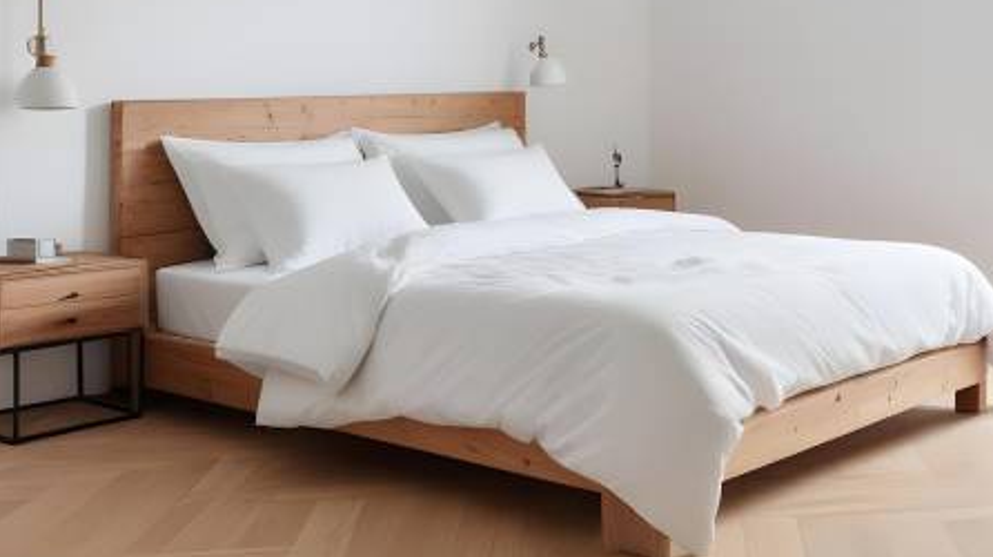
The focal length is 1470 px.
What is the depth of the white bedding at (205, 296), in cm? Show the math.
Opposite edges: (155, 274), (270, 274)
Physical size: about 35.1 cm
Apparent size = 270 - 155 = 115 px
Distance = focal length * physical size / apparent size = 1470 * 35.1 / 115 = 448.7 cm
